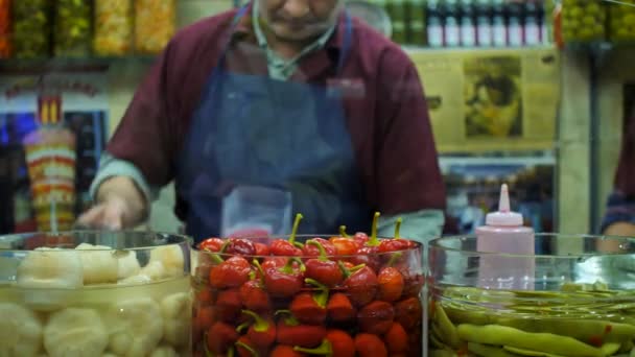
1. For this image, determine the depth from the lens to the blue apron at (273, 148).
2298 millimeters.
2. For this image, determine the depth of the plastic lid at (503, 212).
1608 millimeters.
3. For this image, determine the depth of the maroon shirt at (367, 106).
2264 millimeters.
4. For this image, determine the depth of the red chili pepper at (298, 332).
1394 millimeters.
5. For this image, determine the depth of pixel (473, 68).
2477 millimeters.
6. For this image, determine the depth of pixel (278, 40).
2243 millimeters.
